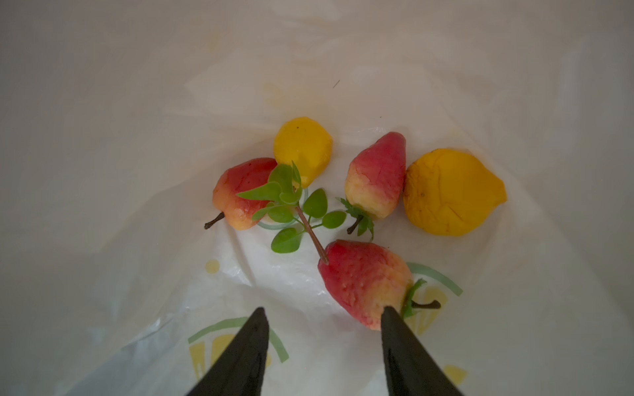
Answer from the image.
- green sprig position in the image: (291,205)
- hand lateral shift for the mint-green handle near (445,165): Not found.
